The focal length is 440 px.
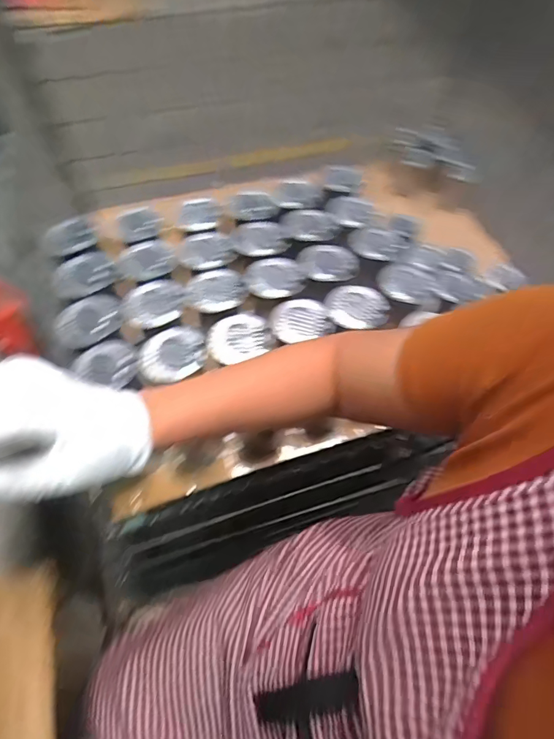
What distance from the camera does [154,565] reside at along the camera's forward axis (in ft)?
2.828

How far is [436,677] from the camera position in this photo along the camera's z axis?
237mm

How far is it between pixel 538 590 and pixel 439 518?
0.221 ft

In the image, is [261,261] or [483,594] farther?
[261,261]

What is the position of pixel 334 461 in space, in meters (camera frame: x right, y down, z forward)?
(0.101, 0.163, 0.780)

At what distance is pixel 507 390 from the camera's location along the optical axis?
0.801 feet

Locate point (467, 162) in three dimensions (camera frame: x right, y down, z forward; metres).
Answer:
(0.557, -0.606, 1.286)

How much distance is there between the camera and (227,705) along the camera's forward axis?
0.442 metres

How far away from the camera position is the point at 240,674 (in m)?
0.447

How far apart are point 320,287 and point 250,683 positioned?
543 mm

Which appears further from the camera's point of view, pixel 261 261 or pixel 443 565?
pixel 261 261

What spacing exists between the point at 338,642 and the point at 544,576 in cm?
23.0

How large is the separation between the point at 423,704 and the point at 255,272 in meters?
0.613

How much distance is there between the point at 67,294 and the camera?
714 millimetres

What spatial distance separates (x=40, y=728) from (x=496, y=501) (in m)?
0.370

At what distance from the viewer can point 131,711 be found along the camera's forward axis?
1.553ft

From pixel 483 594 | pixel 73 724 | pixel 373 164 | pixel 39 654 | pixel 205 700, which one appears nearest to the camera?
pixel 483 594

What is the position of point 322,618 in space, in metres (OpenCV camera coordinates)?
(0.041, 0.222, 0.392)

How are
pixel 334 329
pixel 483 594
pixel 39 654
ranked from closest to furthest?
pixel 483 594, pixel 39 654, pixel 334 329

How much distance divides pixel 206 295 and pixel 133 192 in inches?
32.69

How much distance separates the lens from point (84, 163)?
124.8cm

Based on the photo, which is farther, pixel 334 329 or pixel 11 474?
pixel 334 329

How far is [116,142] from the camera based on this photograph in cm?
123.7
